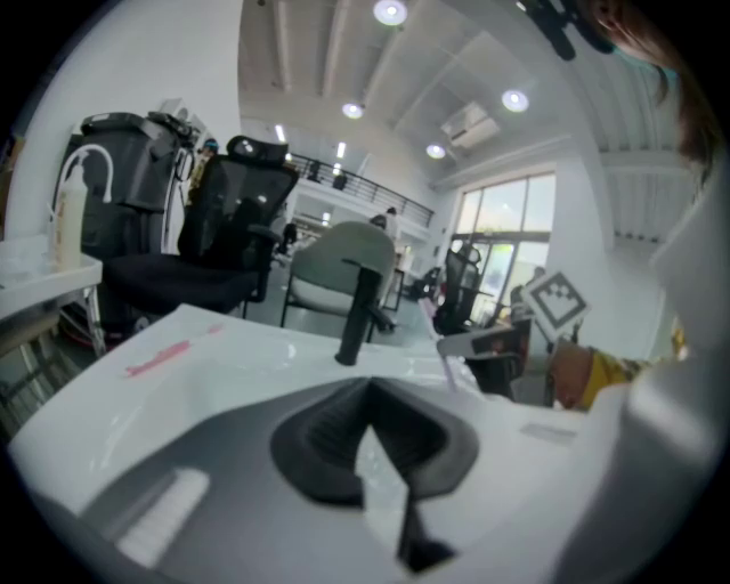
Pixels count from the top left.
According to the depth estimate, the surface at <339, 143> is 452 cm from the camera.
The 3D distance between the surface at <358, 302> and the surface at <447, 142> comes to 662 cm.
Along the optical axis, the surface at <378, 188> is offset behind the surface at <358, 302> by 497 cm.
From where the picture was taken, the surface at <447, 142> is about 410 cm away.
